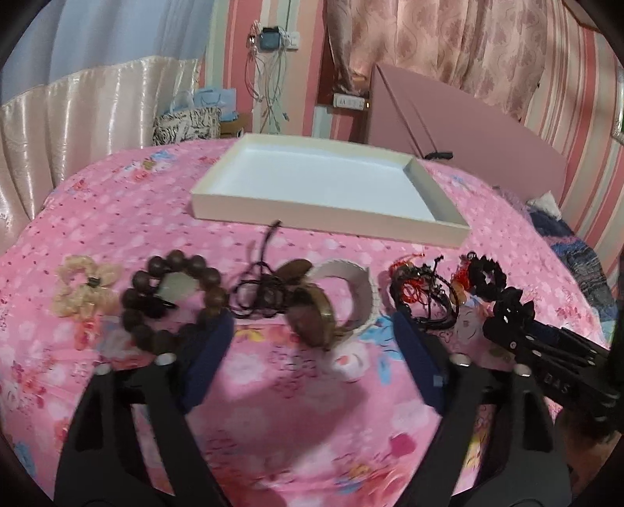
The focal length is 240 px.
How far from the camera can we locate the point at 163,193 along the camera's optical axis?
28.4 cm

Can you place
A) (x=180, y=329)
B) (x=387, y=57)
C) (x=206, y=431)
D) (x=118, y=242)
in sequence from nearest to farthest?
(x=206, y=431) < (x=180, y=329) < (x=118, y=242) < (x=387, y=57)

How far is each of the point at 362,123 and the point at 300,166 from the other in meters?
0.85

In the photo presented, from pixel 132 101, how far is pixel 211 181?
46.0 cm

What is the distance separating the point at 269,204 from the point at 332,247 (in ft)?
0.25

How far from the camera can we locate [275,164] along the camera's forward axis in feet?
1.23

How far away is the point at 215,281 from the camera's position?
175 mm

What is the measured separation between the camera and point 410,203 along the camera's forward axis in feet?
1.11

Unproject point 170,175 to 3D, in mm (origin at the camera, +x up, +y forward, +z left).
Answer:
(114, 321, 221)

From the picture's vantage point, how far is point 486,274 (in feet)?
0.77

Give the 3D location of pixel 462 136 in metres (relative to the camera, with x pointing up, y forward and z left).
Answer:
(0.581, 0.974, -0.779)

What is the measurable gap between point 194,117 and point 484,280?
0.81m

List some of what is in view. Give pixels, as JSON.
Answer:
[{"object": "white bangle", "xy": [357, 292]}, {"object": "striped pink wall", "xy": [584, 129]}, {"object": "satin drape", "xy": [77, 112]}]

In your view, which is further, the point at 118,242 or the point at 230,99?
the point at 230,99

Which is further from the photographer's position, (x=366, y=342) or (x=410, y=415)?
(x=366, y=342)

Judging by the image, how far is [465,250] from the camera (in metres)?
0.27

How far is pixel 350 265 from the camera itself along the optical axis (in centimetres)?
19.5

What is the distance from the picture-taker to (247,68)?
830 millimetres
